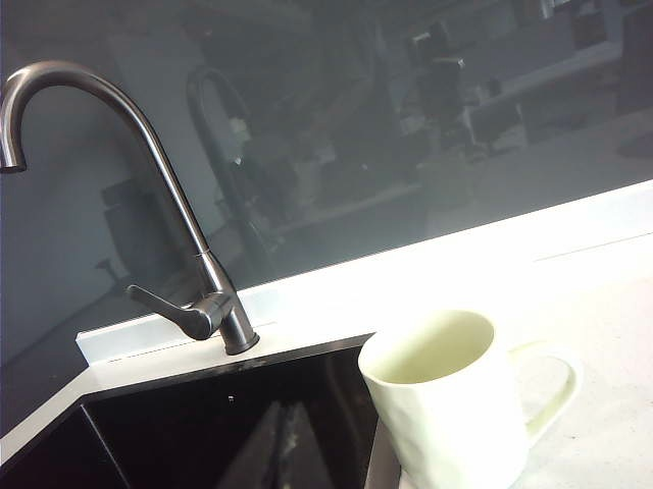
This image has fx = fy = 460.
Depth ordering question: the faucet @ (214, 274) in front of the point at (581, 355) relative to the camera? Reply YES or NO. NO
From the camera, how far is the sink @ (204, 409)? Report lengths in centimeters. 57.4 centimeters
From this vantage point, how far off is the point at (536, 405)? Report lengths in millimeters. 339 millimeters
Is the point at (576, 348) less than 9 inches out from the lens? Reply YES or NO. NO
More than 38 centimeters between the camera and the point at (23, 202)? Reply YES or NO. YES
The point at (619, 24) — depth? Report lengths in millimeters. 489 millimeters
